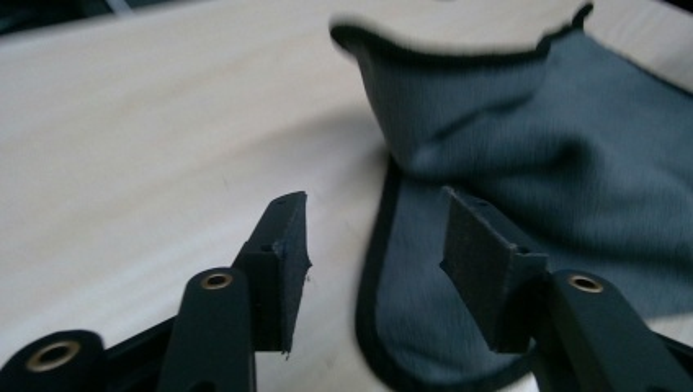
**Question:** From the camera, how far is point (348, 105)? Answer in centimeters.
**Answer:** approximately 25.3 cm

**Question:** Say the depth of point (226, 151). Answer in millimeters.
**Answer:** approximately 214 mm

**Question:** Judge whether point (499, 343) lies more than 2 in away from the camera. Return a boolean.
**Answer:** true

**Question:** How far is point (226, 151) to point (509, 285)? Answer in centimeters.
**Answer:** approximately 18.3 cm

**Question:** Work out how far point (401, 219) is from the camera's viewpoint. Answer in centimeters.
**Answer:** approximately 19.5 cm

